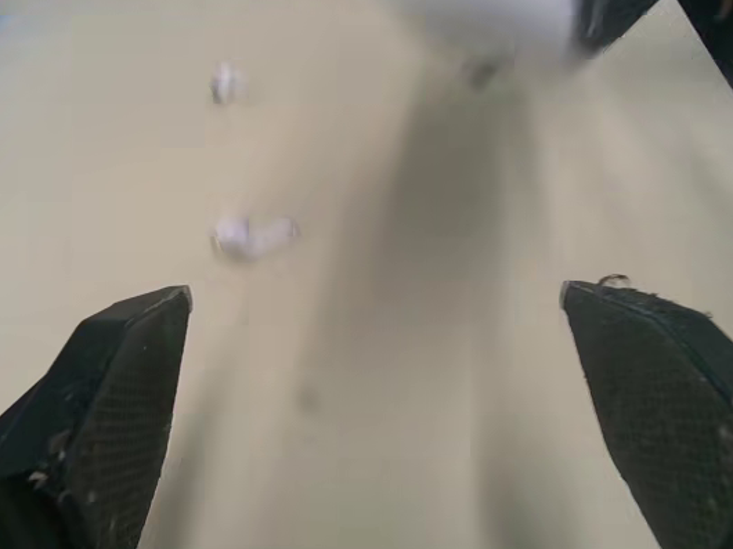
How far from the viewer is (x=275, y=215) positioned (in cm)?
21.3

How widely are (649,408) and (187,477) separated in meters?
0.106

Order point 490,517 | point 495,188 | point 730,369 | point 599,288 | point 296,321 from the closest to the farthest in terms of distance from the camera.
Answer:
1. point 730,369
2. point 599,288
3. point 490,517
4. point 296,321
5. point 495,188

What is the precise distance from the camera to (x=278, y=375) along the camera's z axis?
0.158 meters

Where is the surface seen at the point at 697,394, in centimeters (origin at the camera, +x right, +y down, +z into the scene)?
(4.0, 1.5, 6.7)

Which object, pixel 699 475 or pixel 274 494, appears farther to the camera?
pixel 274 494

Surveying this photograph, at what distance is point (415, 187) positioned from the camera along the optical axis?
0.233 m

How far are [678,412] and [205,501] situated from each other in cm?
10.5

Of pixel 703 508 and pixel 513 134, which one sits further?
pixel 513 134

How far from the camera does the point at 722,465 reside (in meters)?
0.064

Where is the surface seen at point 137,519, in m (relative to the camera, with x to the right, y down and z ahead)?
(-0.031, 0.034, 0.073)

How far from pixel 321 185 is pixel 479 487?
0.139m

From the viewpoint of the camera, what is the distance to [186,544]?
0.398 ft

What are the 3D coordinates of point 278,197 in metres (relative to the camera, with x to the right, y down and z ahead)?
(-0.036, -0.032, 0.222)

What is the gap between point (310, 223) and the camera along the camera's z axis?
21.1cm

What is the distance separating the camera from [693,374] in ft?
0.221

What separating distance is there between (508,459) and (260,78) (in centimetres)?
24.8

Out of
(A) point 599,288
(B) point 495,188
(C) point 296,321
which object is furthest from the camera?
(B) point 495,188

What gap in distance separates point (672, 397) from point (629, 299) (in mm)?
18

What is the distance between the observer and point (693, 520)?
6.9 centimetres

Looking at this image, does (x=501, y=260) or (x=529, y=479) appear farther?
(x=501, y=260)

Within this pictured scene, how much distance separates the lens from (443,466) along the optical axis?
139 mm
